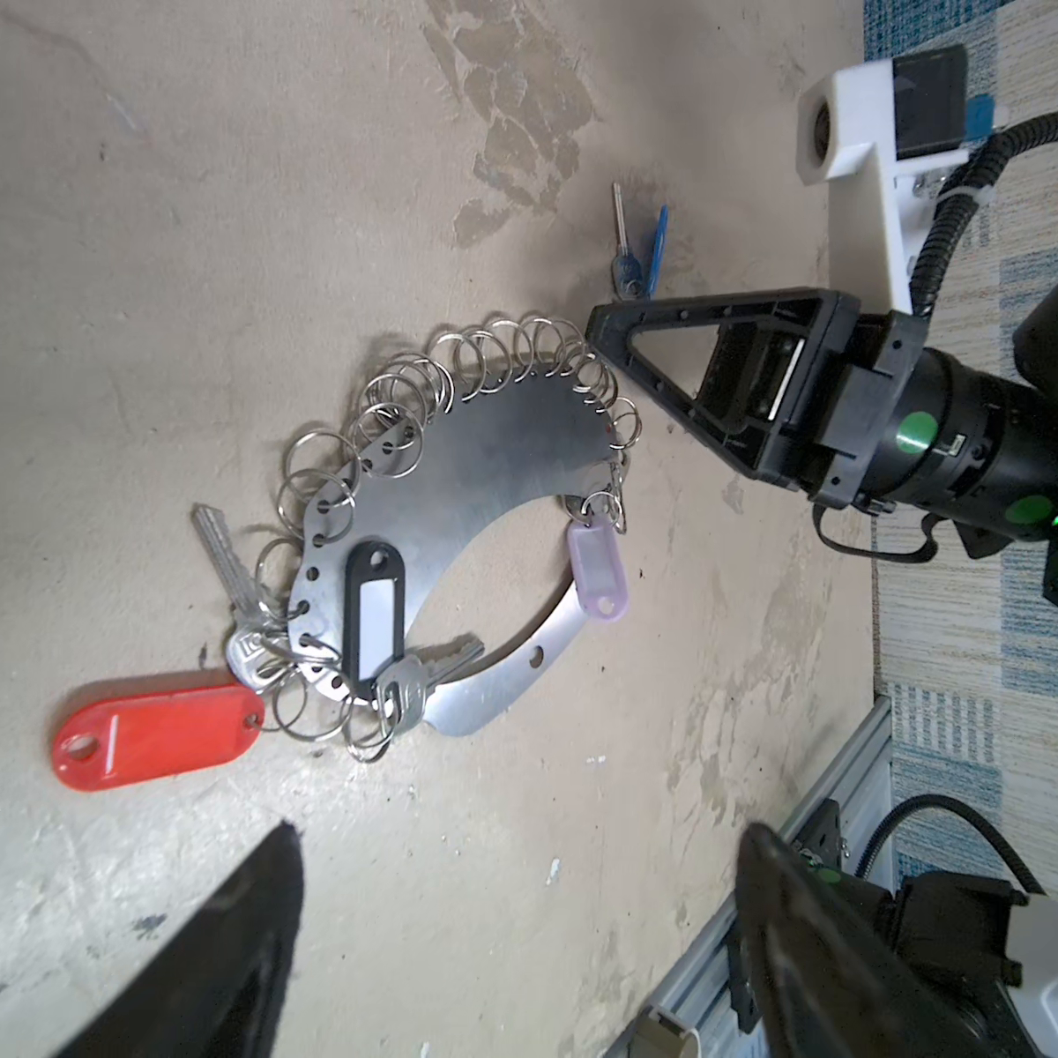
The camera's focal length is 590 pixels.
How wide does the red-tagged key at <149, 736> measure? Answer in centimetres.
2.1 cm
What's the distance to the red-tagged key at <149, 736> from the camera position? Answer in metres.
0.154 m
